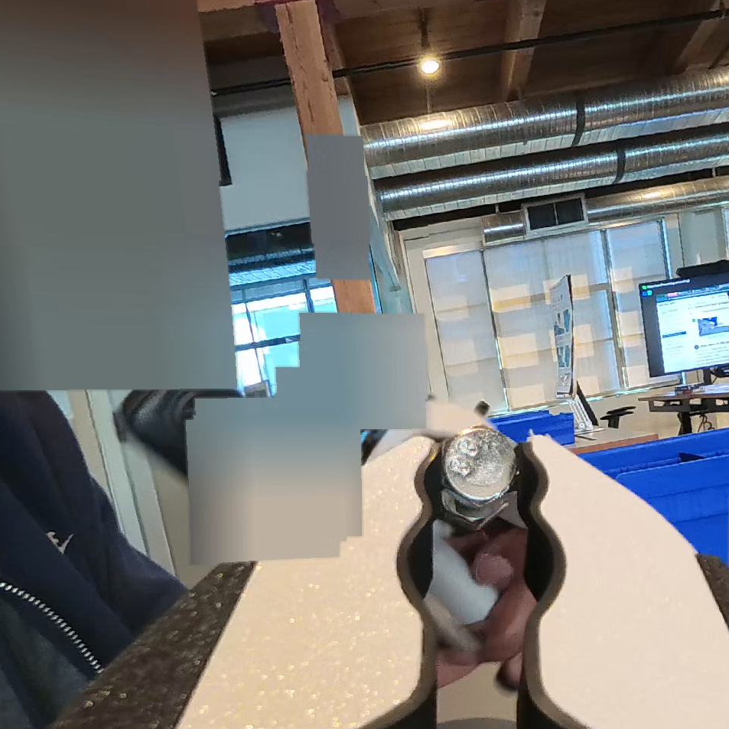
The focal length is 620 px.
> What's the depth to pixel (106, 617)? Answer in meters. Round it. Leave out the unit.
0.33
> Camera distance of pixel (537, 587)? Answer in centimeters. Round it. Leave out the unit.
9
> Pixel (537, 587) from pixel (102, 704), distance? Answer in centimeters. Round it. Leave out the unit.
6
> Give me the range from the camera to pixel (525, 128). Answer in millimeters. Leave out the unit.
4848
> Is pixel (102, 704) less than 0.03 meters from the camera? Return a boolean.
False
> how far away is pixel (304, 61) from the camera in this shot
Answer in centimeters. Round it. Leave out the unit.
330
